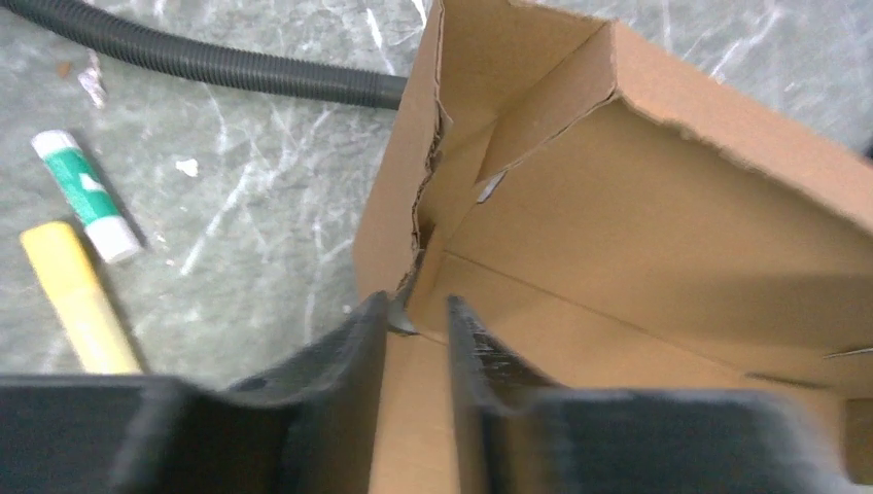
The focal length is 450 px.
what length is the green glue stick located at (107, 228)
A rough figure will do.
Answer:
Around 9 centimeters.
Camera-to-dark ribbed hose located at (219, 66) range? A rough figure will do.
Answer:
Around 28 centimeters.
